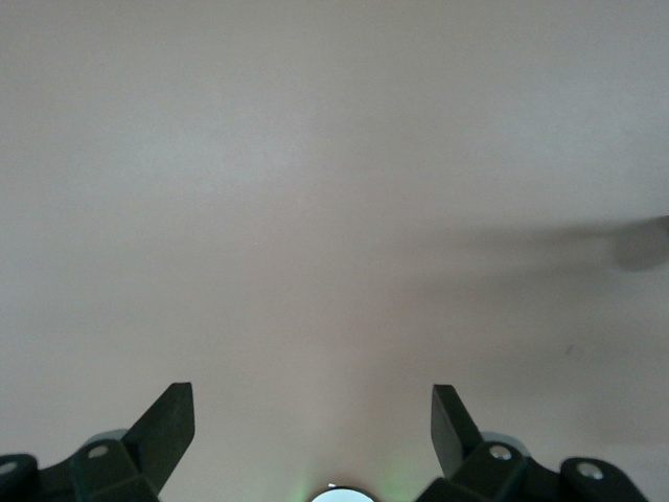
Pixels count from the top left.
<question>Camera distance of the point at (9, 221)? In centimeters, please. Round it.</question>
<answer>66 centimeters</answer>
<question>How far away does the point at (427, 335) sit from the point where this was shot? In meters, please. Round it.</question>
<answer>0.65 meters</answer>
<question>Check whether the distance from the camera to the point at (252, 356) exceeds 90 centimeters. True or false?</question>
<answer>false</answer>
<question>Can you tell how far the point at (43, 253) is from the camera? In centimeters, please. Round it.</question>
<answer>66 centimeters</answer>
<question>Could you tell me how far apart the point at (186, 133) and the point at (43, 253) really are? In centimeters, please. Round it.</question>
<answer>32 centimeters</answer>
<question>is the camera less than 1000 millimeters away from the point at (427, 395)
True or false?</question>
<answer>true</answer>
